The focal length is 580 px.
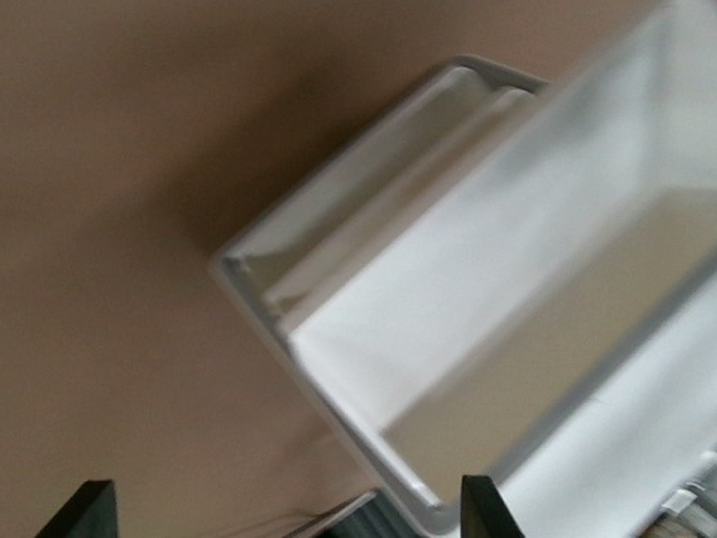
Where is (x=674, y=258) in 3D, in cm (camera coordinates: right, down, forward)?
(18.4, -0.6, 34.8)

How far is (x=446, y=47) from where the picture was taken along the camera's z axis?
50.6 cm

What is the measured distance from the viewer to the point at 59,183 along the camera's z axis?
1.216ft

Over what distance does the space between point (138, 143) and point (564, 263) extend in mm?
295

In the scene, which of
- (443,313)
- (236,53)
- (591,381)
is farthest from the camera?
(236,53)

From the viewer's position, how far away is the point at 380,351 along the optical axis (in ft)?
1.181

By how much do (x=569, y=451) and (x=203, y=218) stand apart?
30.3 centimetres

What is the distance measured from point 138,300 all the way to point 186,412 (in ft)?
0.484

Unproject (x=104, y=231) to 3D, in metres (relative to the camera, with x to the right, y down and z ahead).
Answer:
(-0.182, -0.027, 0.406)

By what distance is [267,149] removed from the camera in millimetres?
454

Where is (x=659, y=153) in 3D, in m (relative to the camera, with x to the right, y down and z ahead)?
(0.188, -0.073, 0.373)

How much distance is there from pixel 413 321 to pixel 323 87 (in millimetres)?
208

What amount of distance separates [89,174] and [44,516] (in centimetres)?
33.0

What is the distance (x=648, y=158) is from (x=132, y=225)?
0.353 meters

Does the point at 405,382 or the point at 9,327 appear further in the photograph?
the point at 9,327

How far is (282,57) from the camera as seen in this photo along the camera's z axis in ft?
1.381

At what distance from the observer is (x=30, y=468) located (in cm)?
47.2

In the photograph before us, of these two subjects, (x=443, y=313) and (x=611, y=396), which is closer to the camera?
(x=611, y=396)

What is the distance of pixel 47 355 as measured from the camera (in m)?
0.429

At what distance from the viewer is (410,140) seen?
1.625ft

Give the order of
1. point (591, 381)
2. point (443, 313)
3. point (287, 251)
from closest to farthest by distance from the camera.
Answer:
point (591, 381), point (443, 313), point (287, 251)

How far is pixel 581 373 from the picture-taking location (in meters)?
0.317

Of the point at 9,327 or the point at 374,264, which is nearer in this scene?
the point at 374,264
